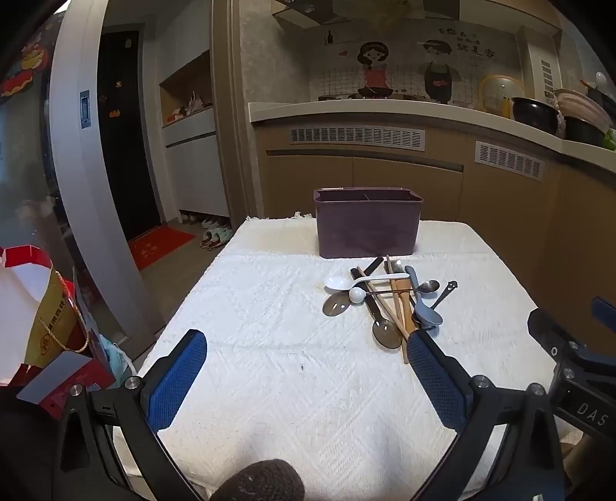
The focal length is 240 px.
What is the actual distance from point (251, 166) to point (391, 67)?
1029 mm

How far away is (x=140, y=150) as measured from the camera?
5.384 feet

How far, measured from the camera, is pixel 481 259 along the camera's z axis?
1.260ft

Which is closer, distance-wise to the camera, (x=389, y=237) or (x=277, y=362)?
(x=277, y=362)

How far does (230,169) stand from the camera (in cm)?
108.4

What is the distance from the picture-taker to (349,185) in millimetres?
955

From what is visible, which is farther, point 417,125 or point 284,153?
point 284,153

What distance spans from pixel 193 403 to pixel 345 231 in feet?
1.102

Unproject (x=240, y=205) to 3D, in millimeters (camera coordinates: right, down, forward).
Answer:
(-345, -294, 1173)

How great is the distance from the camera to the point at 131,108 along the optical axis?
138.8 centimetres

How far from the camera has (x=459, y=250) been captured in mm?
419

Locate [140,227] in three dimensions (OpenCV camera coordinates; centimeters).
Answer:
(-164.0, -33.9, 190.6)

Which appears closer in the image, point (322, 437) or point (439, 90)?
point (322, 437)

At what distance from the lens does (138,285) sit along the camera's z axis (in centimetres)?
77.9

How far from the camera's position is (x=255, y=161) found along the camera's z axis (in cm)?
111.6

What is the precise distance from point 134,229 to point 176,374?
244.0cm

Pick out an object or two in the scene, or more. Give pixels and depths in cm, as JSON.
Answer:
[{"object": "table", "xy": [270, 385], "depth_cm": 22.1}, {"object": "grey-blue spoon", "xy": [427, 314], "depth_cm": 27.0}, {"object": "dark purple holder", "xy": [368, 222], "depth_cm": 38.2}, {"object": "counter", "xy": [424, 112], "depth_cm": 62.4}, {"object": "white spoon", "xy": [339, 282], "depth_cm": 35.3}]
